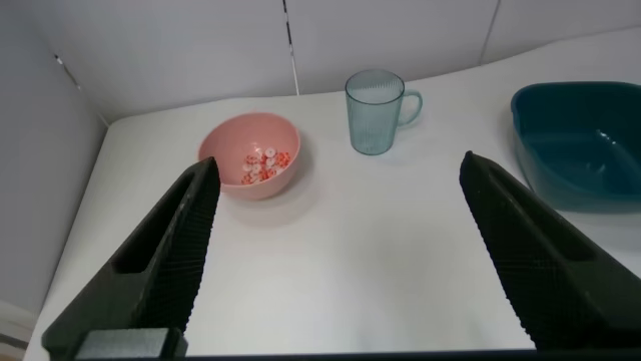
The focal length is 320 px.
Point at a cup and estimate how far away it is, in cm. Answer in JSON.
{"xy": [377, 93], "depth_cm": 50.6}
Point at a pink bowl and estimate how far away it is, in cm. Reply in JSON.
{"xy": [252, 131], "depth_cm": 52.0}
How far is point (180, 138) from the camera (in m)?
0.593
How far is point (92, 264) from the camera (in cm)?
44.2
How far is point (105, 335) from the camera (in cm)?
6.1
